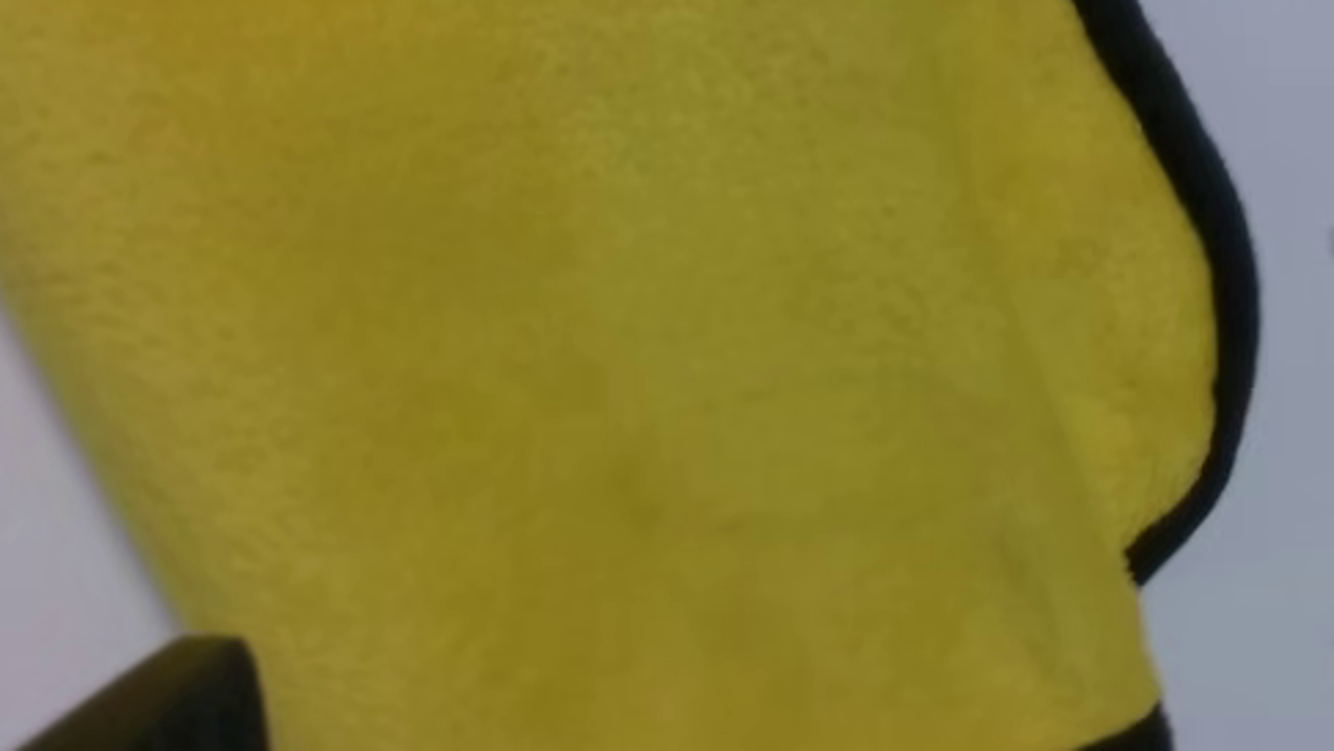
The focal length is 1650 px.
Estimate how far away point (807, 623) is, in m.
0.233
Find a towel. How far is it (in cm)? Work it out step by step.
Position in the image: (581, 268)
Opposite edges: (17, 321), (1255, 321)
Apparent size = 1255 - 17 = 1238 px
Actual size ≈ 16.8 cm
Distance from the camera = focal length * actual size / apparent size = 1650 * 16.8 / 1238 = 22.4 cm
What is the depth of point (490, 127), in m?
0.213
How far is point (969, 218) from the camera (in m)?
0.231
